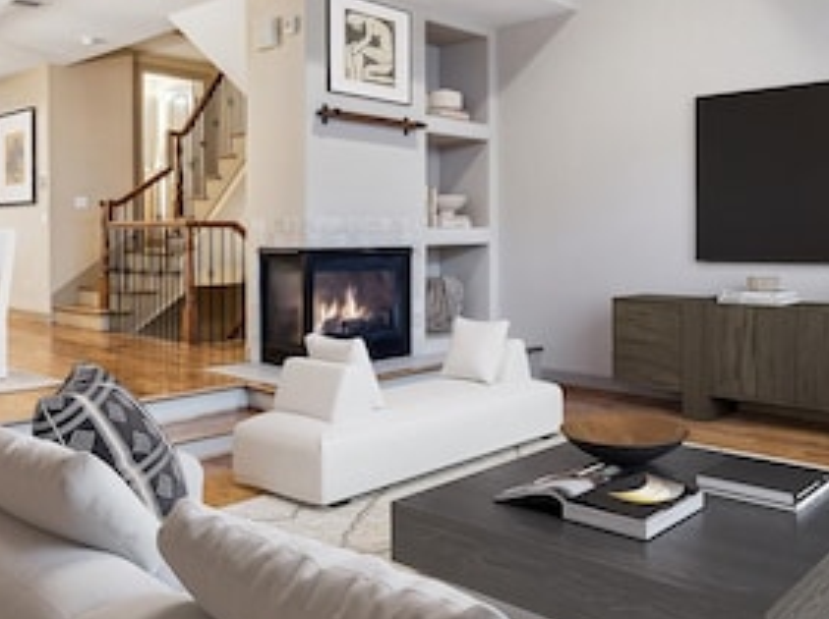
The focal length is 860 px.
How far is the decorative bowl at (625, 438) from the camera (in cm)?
268.8
